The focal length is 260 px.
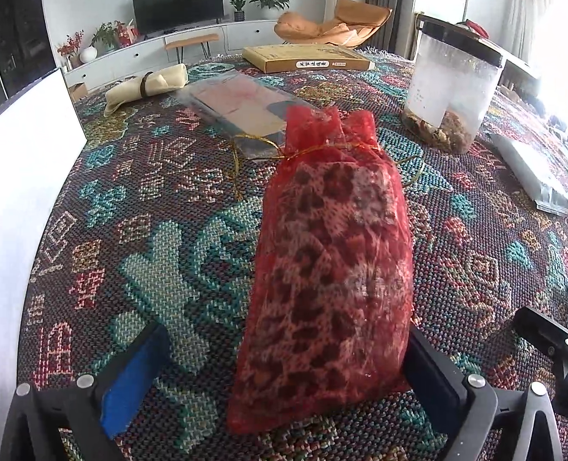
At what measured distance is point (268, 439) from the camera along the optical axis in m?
0.080

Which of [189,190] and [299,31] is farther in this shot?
[299,31]

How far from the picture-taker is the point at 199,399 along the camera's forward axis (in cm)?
8.9

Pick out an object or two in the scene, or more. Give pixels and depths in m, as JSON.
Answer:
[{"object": "patterned woven cloth", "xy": [156, 229], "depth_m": 0.146}, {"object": "flat tan box", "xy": [308, 59], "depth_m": 0.333}]

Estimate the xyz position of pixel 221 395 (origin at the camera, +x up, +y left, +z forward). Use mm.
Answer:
(-68, 26, 91)

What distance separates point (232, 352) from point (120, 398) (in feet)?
0.177

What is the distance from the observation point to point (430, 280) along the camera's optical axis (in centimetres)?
12.8

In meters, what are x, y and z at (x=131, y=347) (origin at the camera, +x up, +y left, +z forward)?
(-0.043, 0.058, 0.080)

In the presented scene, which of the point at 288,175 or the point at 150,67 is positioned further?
the point at 150,67

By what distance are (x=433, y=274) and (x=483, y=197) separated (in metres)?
0.110

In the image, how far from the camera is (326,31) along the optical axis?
1414 millimetres

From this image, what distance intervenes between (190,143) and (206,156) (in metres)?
0.030

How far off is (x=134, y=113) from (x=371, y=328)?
13.13 inches

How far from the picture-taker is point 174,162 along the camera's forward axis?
0.619ft

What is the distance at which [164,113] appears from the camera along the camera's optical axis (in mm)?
254

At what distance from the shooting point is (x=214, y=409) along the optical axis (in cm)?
8.7

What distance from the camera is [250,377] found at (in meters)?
0.075

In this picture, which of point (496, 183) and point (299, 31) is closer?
point (496, 183)
